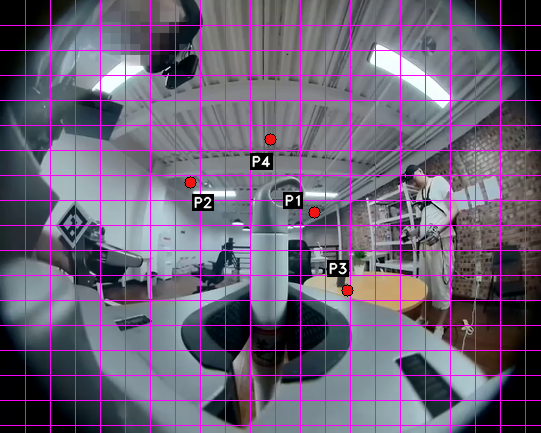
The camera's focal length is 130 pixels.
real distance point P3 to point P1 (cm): 670
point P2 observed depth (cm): 485
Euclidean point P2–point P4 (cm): 396
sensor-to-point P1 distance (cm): 733
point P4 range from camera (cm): 285
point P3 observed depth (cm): 97
